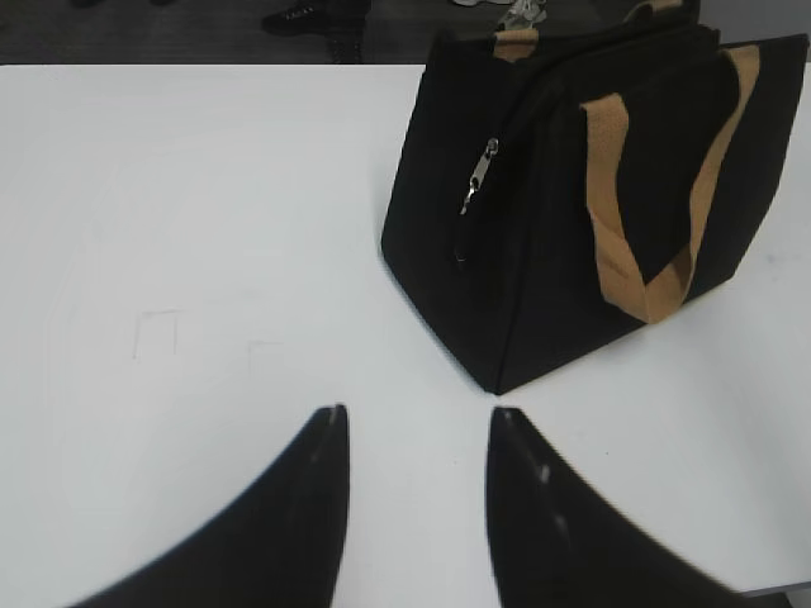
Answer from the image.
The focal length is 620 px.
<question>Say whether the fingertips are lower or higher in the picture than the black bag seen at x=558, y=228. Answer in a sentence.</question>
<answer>The fingertips are lower in the picture.</answer>
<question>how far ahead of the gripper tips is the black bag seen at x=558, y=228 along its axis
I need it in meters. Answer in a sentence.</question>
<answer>Looking down the gripper's axis, the fingertips are behind the black bag seen at x=558, y=228 by 0.21m.</answer>
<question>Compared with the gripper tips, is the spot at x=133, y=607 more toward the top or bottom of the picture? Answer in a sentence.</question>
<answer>The spot at x=133, y=607 is nearer the bottom of the picture than the gripper tips.</answer>
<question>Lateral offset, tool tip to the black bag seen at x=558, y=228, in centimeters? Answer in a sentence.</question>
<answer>The off-center distance of the black bag seen at x=558, y=228 from the gripper centerline is 7cm to the right.</answer>
